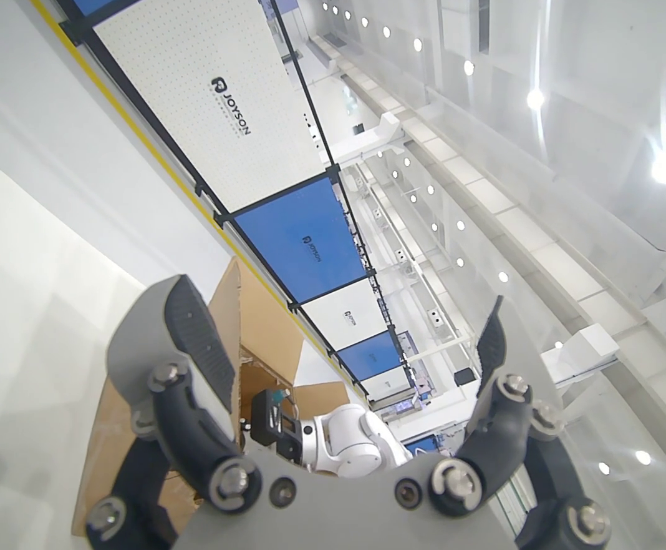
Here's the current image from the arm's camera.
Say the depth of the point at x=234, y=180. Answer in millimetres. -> Somewhere near 2487 mm.
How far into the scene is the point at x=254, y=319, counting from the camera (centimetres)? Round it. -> Roughly 54 cm.
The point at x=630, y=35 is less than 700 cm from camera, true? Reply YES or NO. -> YES
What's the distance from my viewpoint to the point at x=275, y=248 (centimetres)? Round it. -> I'd estimate 305 cm.
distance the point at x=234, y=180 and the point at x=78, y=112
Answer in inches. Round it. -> Straight line: 43 in.
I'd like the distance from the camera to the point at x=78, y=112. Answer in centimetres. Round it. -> Maybe 151 cm.
